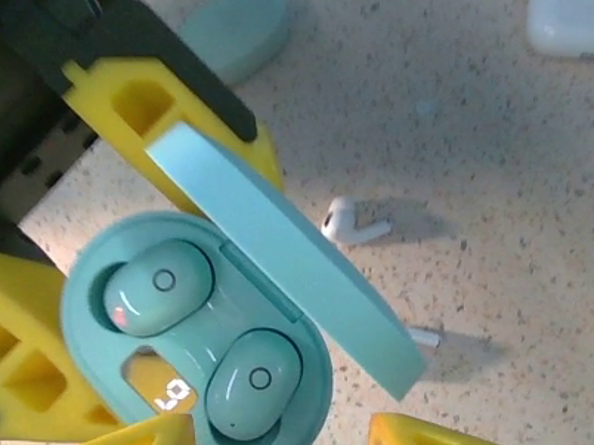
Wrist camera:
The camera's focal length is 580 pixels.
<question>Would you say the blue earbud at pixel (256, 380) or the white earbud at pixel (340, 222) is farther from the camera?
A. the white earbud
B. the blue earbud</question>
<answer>A. the white earbud</answer>
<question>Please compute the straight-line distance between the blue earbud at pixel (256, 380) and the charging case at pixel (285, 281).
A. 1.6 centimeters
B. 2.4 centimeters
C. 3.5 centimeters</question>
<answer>C. 3.5 centimeters</answer>
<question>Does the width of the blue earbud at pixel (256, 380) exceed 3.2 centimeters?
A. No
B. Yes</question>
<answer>A. No</answer>
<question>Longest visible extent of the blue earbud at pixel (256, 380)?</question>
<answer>2.1 centimeters.</answer>
